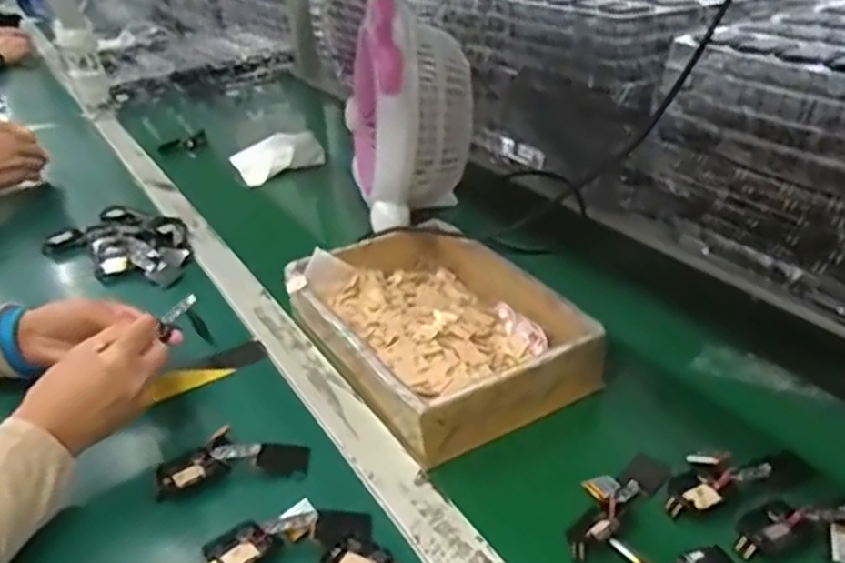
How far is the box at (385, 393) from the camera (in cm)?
64.2
